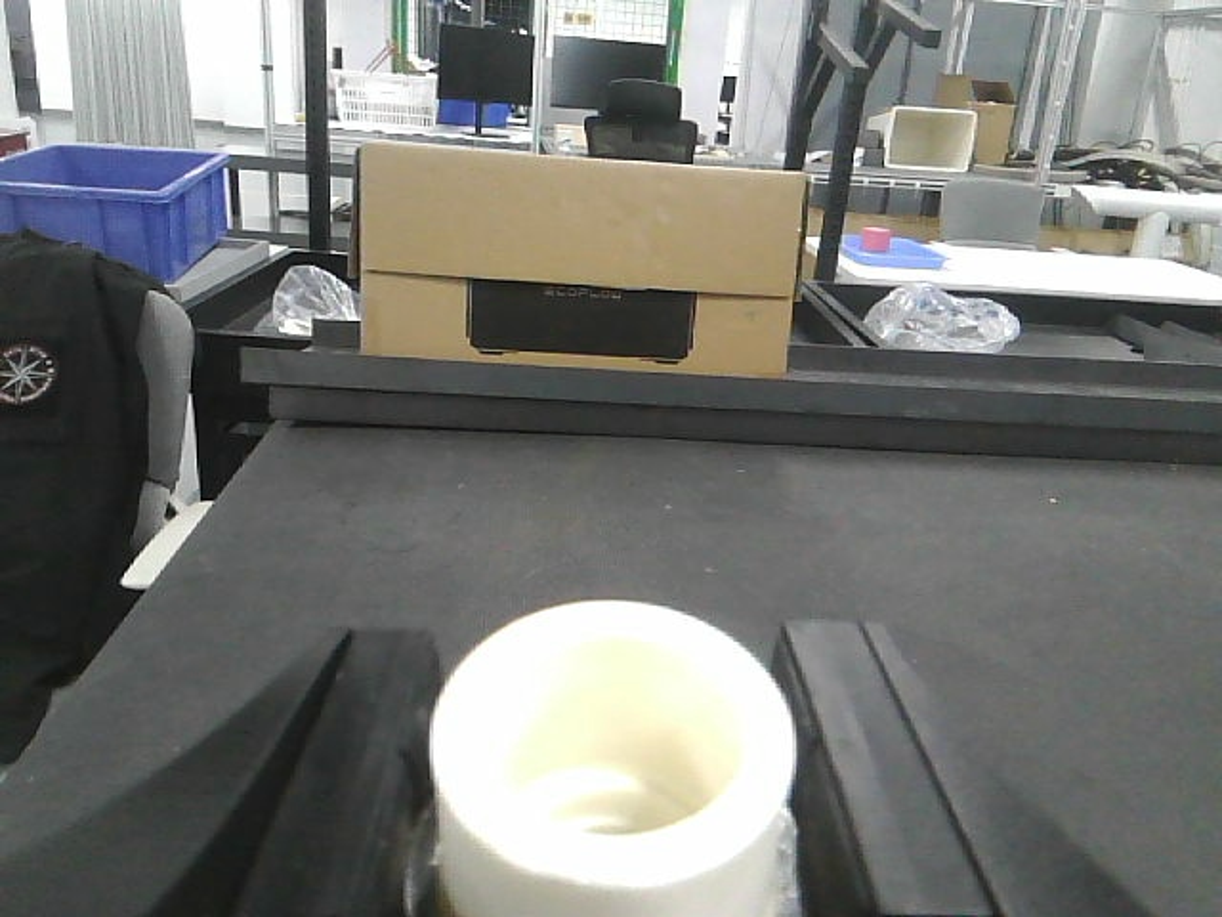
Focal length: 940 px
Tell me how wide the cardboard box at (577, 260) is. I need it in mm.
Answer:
I'd say 211 millimetres.
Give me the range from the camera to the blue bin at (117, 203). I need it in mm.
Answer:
1380 millimetres or so.
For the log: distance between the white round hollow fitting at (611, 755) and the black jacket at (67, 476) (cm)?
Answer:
Roughly 108.9 centimetres in a straight line.
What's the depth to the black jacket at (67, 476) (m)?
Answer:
I'd estimate 1.031 metres.
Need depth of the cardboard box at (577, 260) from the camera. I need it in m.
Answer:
Roughly 0.955 metres from the viewpoint.
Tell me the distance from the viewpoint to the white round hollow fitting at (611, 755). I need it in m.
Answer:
About 0.101 metres from the camera.
